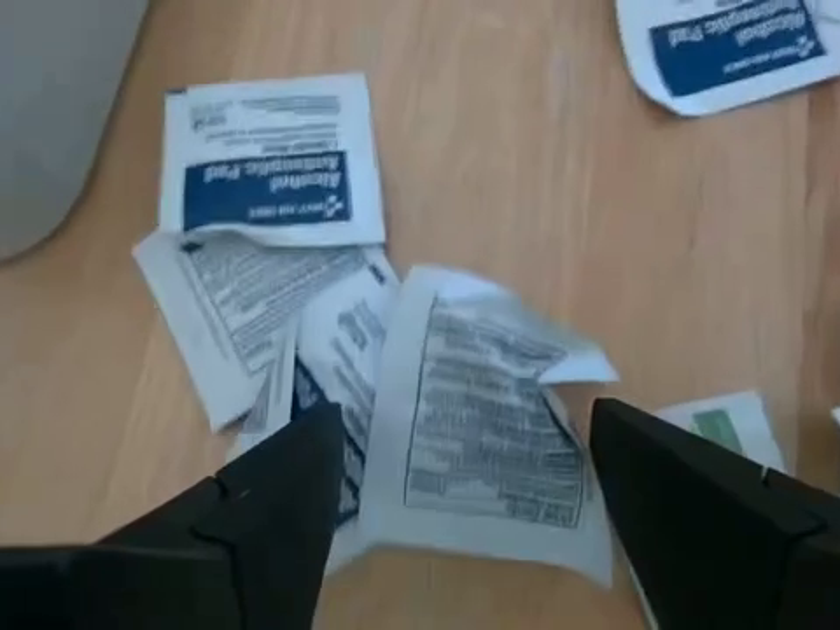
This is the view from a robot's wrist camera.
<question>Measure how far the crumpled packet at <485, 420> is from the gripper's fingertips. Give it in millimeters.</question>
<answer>6 millimeters</answer>
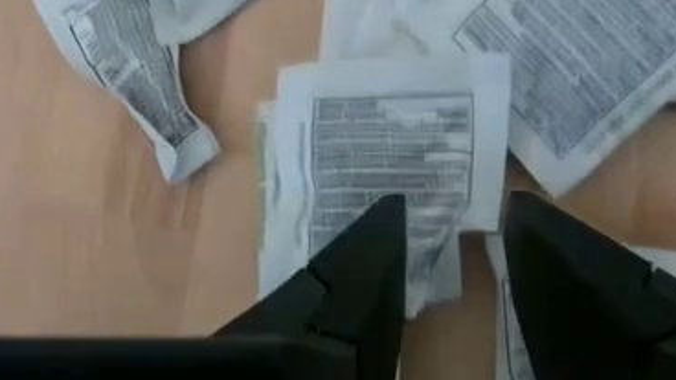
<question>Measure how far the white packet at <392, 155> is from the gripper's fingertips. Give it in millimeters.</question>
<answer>20 millimeters</answer>
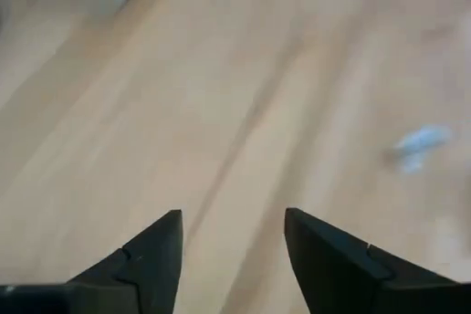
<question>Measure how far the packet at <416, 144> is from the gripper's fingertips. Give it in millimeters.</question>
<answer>251 millimeters</answer>
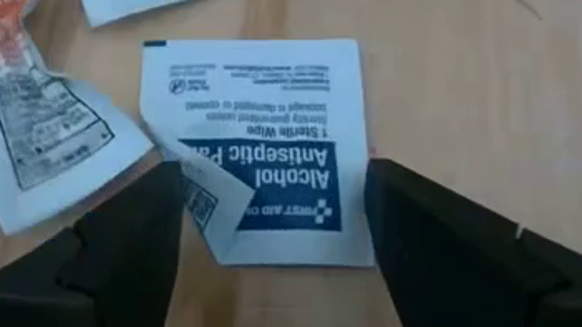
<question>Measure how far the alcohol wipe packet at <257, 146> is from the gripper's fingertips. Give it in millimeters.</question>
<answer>8 millimeters</answer>
